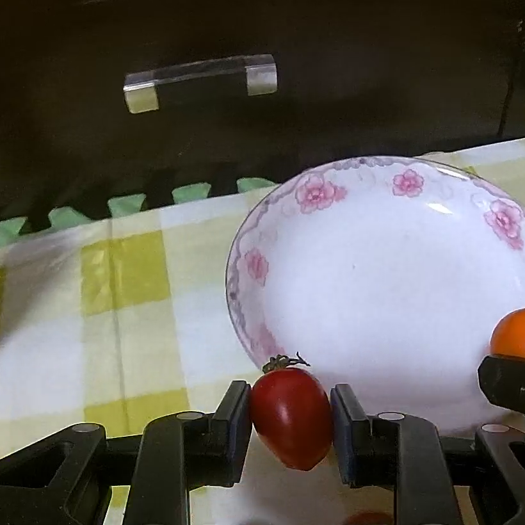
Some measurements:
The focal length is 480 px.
(1) From the camera, how far is the red tomato at column 291, row 417? Measure in centimeters. Format: JSON
Solution: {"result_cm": 13.8}
(2) Need depth of the flowered white plate from the camera. Measure in centimeters. Format: JSON
Solution: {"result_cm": 26.9}
(3) is the red tomato at column 291, row 417 over 4 cm wide
Format: JSON
Solution: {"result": false}
(4) Where along the depth axis is the green-checked cloth, counting from the camera? Measure in centimeters. Format: JSON
Solution: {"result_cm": 25.5}
